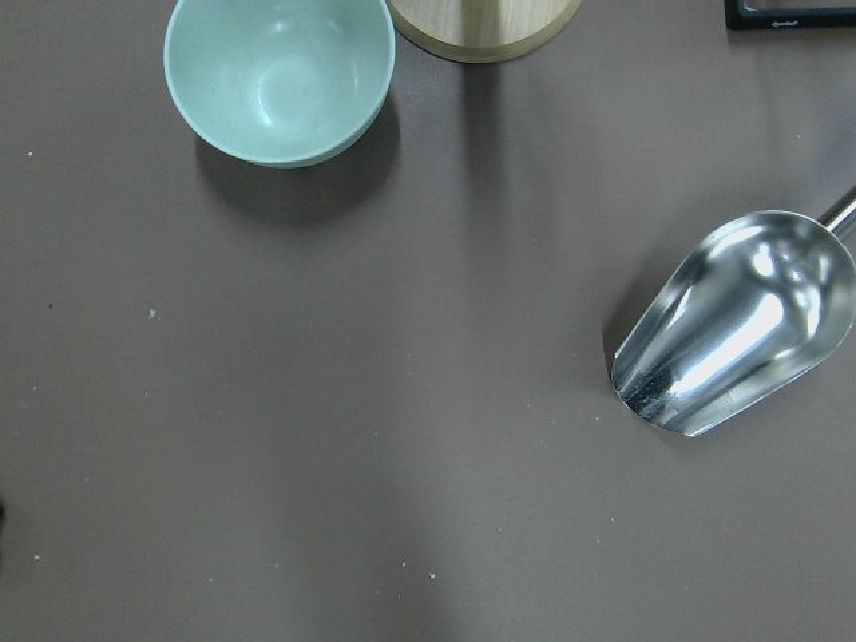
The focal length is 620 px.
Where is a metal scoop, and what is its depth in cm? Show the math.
Position in the image: (759, 304)
Opposite edges: (705, 240), (791, 380)
Apparent size = sqrt((791 - 705)^2 + (380 - 240)^2) = 164 px
Physical size: about 9.7 cm
Depth = focal length * physical size / apparent size = 620 * 9.7 / 164 = 36.7 cm
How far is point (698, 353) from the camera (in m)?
0.372
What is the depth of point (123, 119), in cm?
41.5
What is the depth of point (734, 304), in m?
0.371
